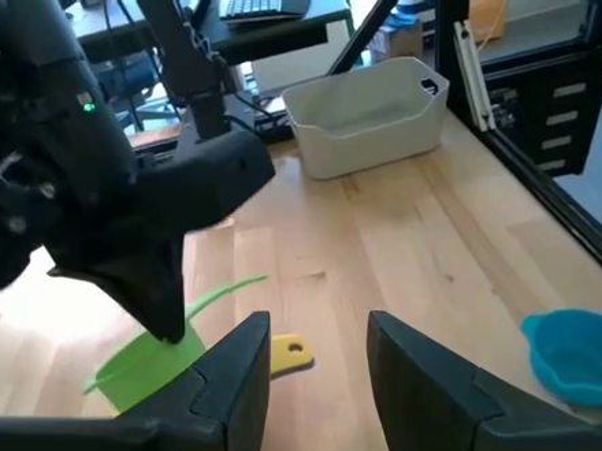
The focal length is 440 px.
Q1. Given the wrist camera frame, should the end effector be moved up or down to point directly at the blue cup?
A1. down

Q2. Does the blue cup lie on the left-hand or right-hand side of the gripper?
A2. right

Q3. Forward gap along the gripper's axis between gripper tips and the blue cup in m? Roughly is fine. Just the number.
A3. 0.17

